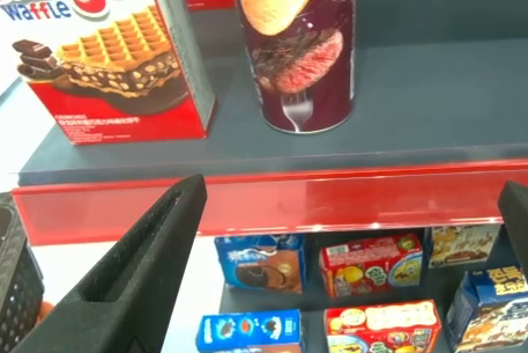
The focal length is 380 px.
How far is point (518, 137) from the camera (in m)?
0.225
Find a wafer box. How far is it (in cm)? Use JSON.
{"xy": [105, 58], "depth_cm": 20.2}
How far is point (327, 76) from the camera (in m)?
0.215
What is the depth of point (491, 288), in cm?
41.4
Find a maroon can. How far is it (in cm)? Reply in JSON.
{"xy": [297, 29], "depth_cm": 19.3}
